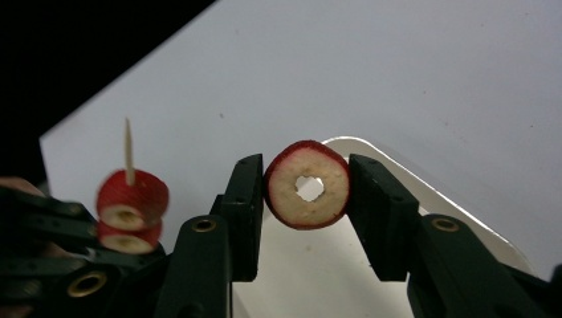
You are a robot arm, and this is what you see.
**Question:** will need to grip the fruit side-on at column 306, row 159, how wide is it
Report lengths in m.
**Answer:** 0.023 meters

